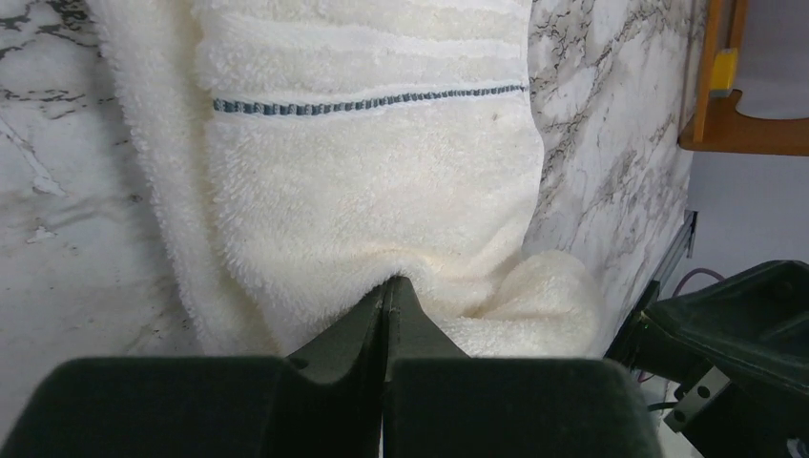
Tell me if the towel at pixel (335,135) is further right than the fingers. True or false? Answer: False
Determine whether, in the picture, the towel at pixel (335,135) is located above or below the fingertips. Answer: Above.
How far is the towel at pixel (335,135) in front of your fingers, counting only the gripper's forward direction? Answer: 0.015 meters.
